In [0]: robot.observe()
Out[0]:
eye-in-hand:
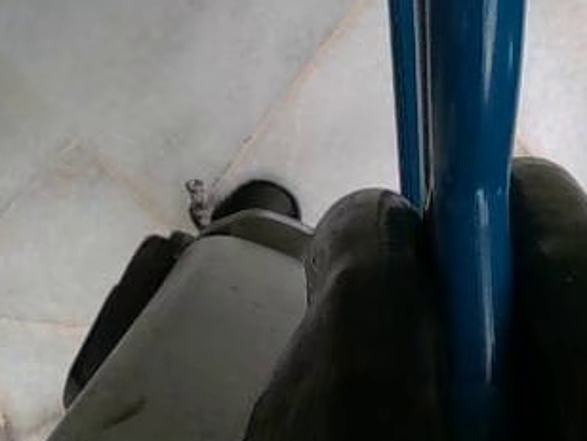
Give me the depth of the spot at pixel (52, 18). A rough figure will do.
Roughly 59cm.
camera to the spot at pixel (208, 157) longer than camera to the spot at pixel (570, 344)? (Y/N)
Y
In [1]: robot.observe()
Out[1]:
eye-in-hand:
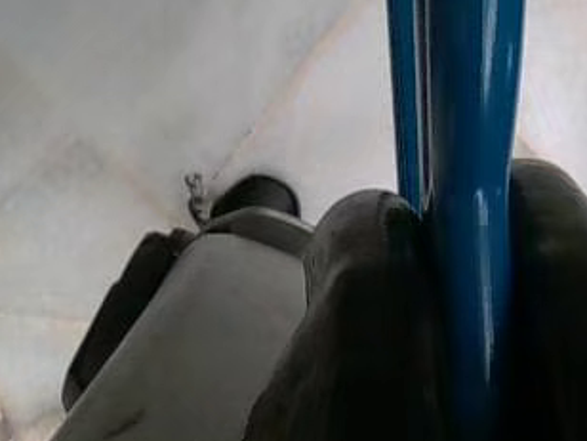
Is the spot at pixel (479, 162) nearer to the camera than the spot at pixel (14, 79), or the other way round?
The spot at pixel (479, 162), I think.
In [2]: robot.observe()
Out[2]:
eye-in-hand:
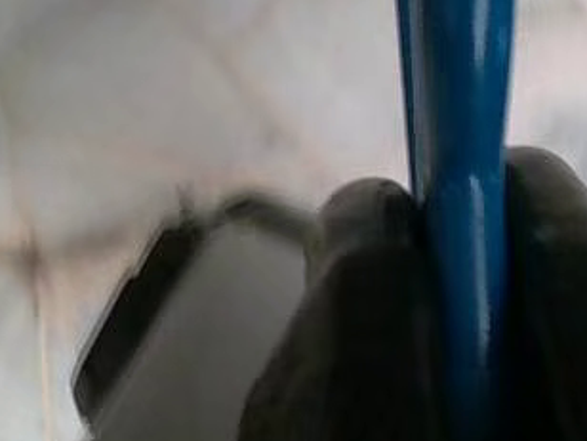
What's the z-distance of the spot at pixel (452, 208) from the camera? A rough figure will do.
The depth is 7cm.
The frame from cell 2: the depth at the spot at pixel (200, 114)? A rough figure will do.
Its depth is about 60cm.
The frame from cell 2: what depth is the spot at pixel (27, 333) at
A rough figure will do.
That's 61cm.
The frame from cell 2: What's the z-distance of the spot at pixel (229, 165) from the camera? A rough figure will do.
About 60cm.
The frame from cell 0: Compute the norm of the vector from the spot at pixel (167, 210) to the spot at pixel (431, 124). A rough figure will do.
Looks like 55cm.
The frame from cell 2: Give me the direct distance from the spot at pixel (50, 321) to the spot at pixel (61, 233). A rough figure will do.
That's roughly 7cm.
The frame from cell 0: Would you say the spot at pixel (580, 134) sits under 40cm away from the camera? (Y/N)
N
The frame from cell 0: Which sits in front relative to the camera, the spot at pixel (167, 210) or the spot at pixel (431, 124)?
The spot at pixel (431, 124), by the look of it.
